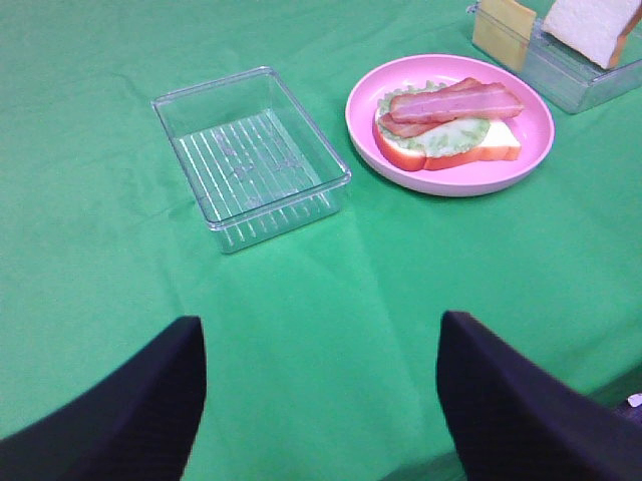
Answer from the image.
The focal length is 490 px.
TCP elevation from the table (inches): 9.6
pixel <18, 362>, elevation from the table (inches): 0.0
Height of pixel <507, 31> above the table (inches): 1.8
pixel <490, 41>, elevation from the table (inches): 0.7
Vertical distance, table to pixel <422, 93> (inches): 1.3
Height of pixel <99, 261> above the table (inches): 0.0
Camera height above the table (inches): 14.0
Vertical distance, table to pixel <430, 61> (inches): 1.2
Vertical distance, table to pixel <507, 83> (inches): 1.0
